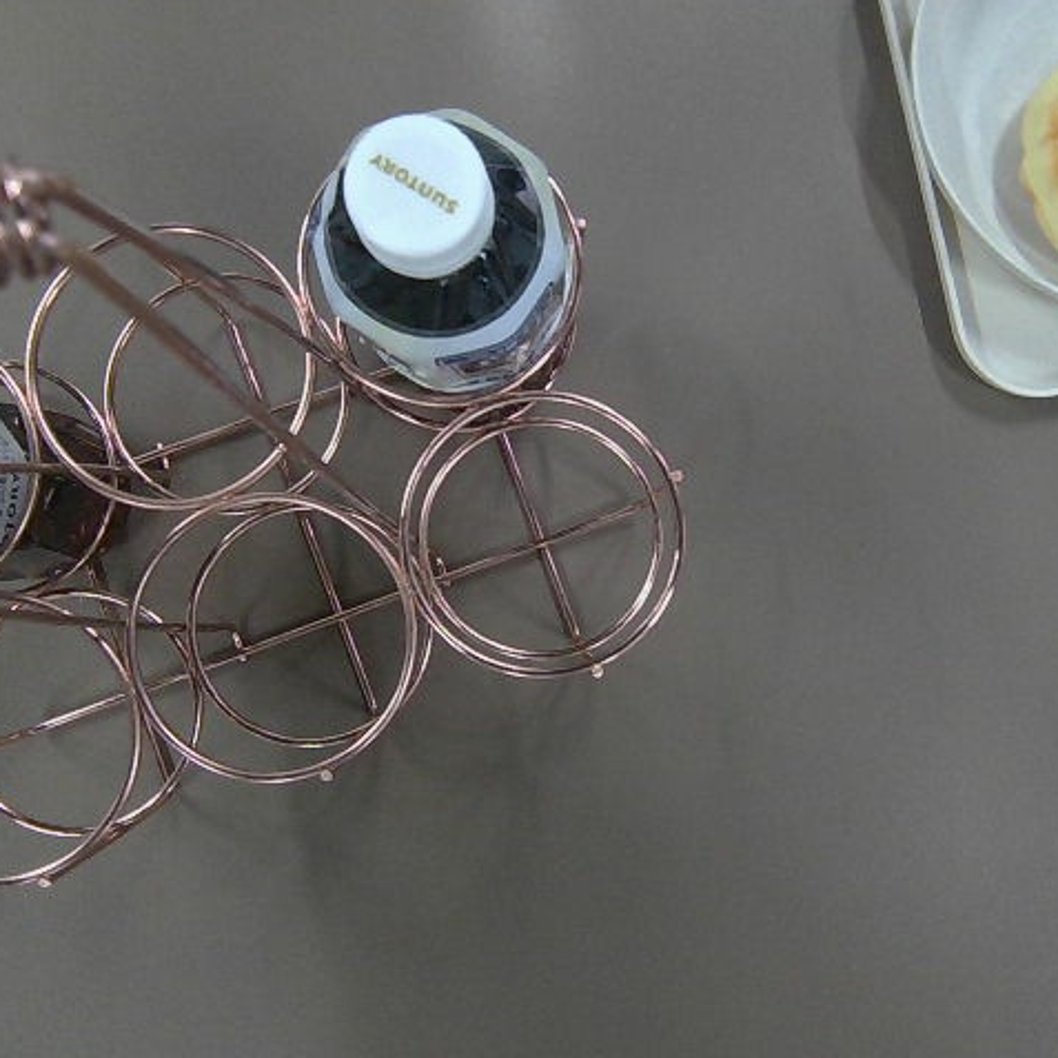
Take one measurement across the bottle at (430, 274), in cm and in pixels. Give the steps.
Physical span ≈ 6.1 cm
Opposite edges: (379, 354), (515, 143)
Span in the image = √((515 - 379)² + (354 - 143)²) = 251 px
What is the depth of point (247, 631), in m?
0.42
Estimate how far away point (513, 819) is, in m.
0.42
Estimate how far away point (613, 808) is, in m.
0.42
